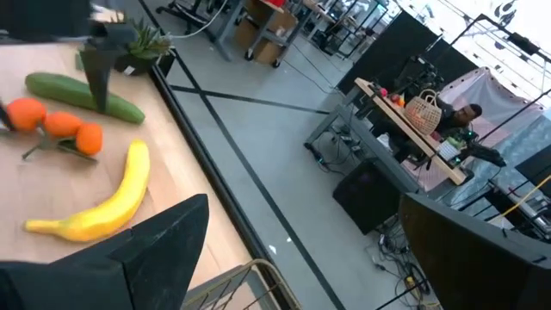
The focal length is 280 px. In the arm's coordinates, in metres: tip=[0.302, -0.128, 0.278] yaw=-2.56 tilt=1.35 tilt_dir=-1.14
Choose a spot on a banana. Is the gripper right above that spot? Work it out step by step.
Banana: at (90, 224)
Spot straight below the gripper: below the image
Gap right in the image ≈ -0.090 m
Gap up in the image ≈ 0.130 m
Image right, in the arm's axes = (cos(yaw), sin(yaw)) = (cos(-2.56), sin(-2.56)) = (-0.836, -0.549)
Image up, in the arm's axes = (-sin(yaw), cos(yaw)) = (0.549, -0.836)
Move = gap right × image right + gap up × image up = -0.090 × (-0.836, -0.549) + 0.130 × (0.549, -0.836) = (0.147, -0.059) m
Target = tip + move = (0.302, -0.128) + (0.147, -0.059) = (0.449, -0.187) m
Length of the move = √(0.147² + (-0.059)²) = 0.158 m
Lined up (within 0.02 m)? 0.158 ≥ 0.02, so no
